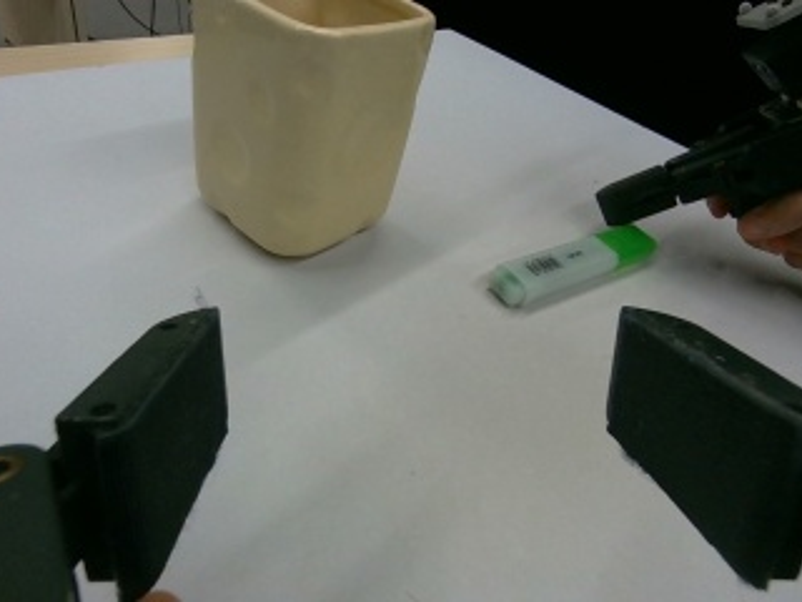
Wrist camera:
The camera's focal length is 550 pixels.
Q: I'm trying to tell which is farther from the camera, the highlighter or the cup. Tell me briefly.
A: The highlighter is deeper.
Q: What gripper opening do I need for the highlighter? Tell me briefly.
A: About 25 mm, judging by the image.
